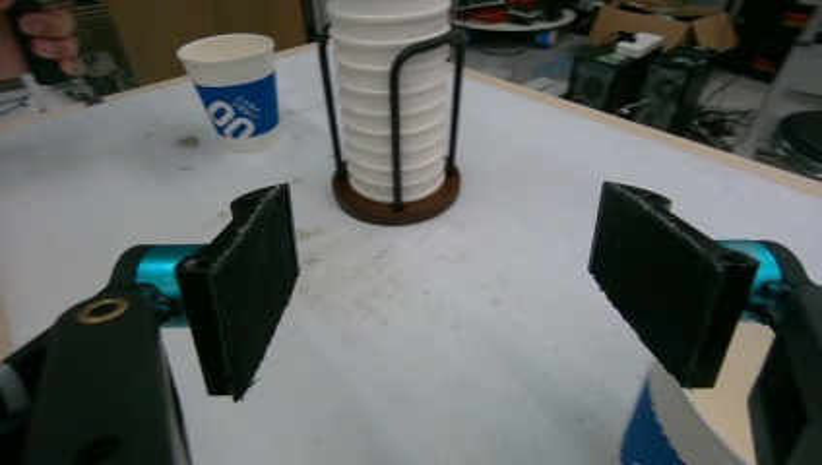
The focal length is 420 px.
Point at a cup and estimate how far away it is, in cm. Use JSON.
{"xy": [227, 62], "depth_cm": 34.6}
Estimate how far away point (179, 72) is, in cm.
176.1
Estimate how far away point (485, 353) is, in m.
0.23
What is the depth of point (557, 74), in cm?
234.1
